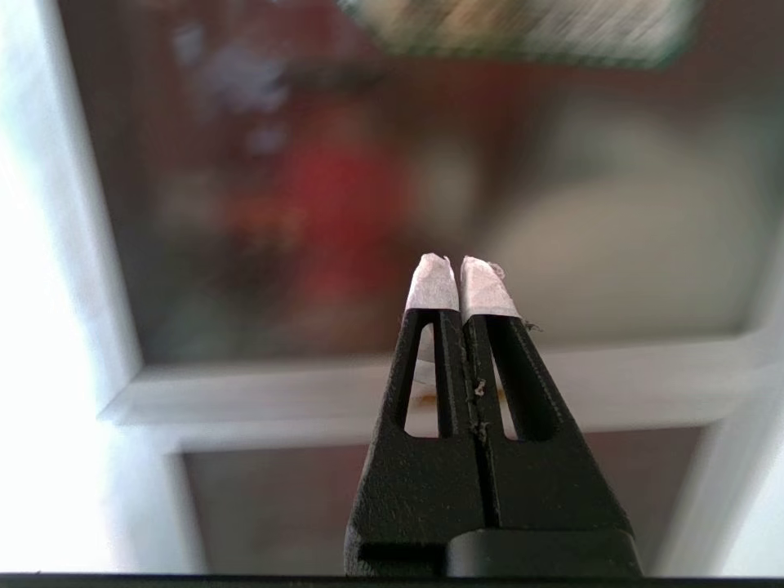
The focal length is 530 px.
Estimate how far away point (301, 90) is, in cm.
36.2
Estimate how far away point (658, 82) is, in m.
0.375
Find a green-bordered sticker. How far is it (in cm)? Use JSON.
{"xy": [532, 28], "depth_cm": 35.5}
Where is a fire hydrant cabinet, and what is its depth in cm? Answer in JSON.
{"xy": [82, 270], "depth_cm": 40.7}
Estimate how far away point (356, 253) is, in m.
0.417
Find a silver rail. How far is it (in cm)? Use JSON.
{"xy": [627, 388], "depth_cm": 49.2}
